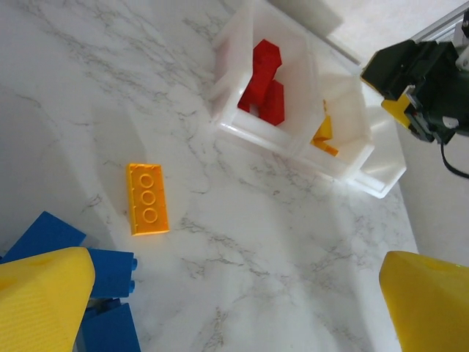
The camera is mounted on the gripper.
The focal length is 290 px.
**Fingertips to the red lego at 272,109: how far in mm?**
317 mm

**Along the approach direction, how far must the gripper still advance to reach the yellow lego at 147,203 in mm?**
140 mm

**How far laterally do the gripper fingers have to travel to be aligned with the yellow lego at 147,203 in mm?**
80 mm to the left

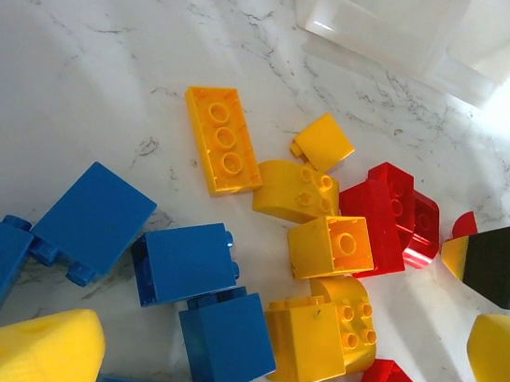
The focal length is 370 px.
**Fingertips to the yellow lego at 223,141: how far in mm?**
148 mm

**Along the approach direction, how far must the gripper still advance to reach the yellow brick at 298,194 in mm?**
133 mm

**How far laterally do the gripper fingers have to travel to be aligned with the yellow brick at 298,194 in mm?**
7 mm to the right

